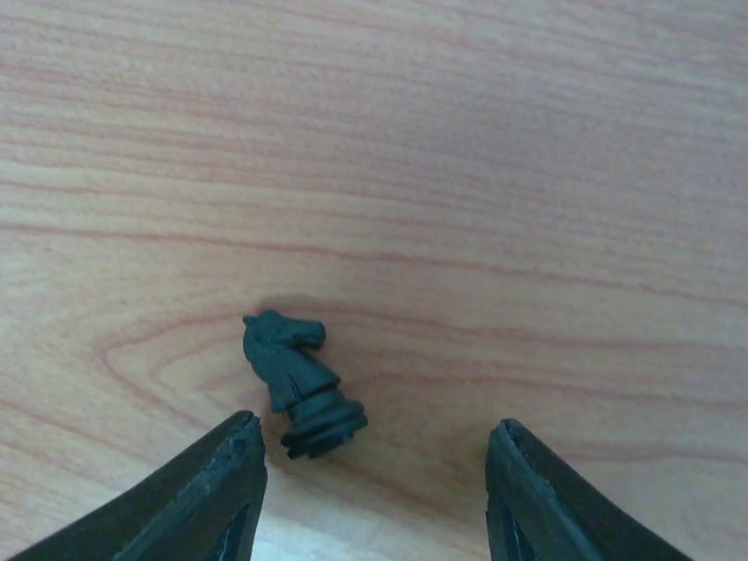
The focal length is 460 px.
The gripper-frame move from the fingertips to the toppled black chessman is 1.6 centimetres left, 1.2 centimetres up and 0.1 centimetres forward.
